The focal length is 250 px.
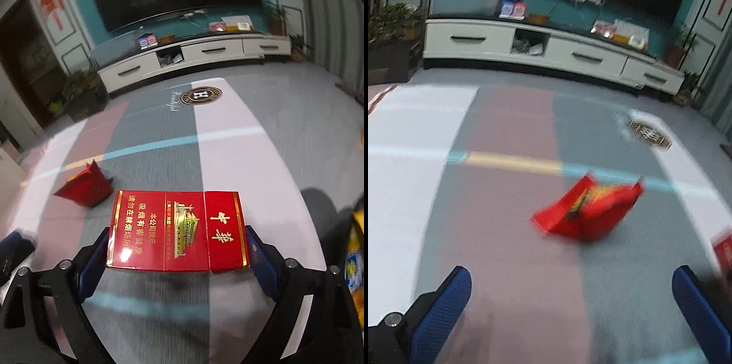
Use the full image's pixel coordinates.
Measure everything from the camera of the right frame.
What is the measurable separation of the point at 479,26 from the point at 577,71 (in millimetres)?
781

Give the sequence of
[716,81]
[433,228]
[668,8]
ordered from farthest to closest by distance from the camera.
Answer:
[716,81] → [668,8] → [433,228]

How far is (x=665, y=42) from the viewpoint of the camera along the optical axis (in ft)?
6.010

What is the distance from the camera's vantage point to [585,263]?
0.624 feet

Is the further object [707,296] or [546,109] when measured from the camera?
[546,109]

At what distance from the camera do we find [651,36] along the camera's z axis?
179.6 cm

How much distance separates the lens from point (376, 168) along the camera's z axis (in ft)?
0.690

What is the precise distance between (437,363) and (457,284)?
0.071 m

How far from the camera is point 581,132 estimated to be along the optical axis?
13.39 inches

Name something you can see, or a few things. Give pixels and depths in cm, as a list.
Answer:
- white TV cabinet (548, 48): 154.7 cm
- crumpled red paper bag (588, 212): 16.7 cm

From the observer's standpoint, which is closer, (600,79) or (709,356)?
(709,356)

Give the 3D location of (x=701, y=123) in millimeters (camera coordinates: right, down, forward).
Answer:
(1409, -584, 1993)

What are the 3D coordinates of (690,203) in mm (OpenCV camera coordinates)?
(182, 26, 285)

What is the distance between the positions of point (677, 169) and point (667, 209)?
4.11 inches

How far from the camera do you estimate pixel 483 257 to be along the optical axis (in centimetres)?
17.5

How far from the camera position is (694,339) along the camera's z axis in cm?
14.9

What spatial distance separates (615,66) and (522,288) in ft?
6.176

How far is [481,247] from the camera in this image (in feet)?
0.594
